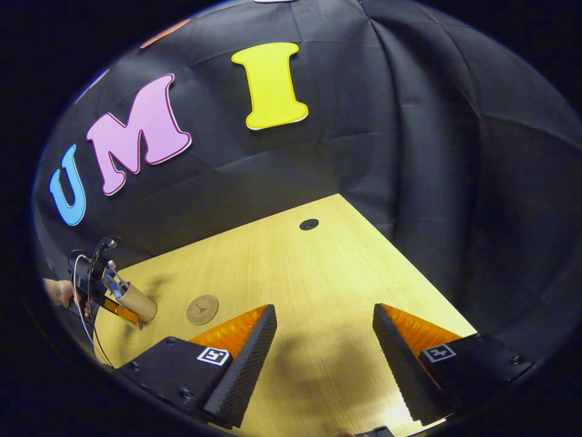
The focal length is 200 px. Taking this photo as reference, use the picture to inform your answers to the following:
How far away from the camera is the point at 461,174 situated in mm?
339

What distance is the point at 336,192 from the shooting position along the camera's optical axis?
2.067 ft

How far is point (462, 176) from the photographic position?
33.7cm

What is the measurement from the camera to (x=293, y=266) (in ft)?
1.30

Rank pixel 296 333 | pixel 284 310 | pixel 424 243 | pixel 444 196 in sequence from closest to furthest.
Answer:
pixel 296 333
pixel 284 310
pixel 444 196
pixel 424 243

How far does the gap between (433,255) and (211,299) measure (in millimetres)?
638

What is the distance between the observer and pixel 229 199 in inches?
22.82

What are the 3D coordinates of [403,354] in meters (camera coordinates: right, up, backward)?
(0.052, -0.077, -0.062)

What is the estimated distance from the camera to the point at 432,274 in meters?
0.51

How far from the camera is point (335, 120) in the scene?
0.47 meters

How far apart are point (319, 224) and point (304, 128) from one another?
301 mm

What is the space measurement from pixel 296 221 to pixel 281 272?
0.696 ft

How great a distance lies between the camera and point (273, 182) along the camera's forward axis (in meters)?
0.57

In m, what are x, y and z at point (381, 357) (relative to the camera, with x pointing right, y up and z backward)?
(0.104, -0.200, -0.167)

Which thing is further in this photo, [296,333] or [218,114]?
[218,114]

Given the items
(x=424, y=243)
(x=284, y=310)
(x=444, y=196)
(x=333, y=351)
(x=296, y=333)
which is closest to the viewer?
(x=333, y=351)

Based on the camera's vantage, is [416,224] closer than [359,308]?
No

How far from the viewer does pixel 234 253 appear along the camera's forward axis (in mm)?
506

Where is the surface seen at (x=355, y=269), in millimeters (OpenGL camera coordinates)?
(116, -106, -332)

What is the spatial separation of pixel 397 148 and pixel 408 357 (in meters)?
0.59

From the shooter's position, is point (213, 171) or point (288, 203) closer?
point (213, 171)

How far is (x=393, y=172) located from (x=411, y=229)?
216mm

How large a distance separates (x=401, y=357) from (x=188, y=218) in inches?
26.09
